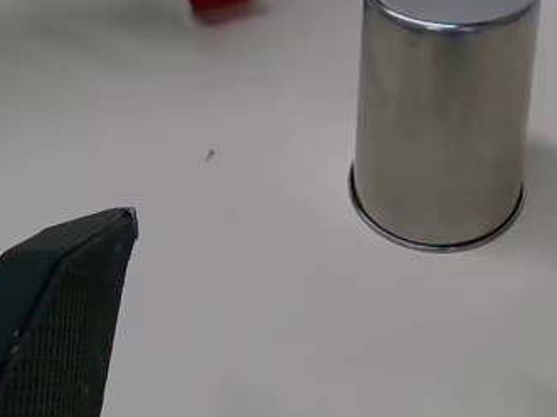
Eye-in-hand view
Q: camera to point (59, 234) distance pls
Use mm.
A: ~88 mm
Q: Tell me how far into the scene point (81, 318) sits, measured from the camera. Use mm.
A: ~80 mm
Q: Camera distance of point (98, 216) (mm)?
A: ~99 mm
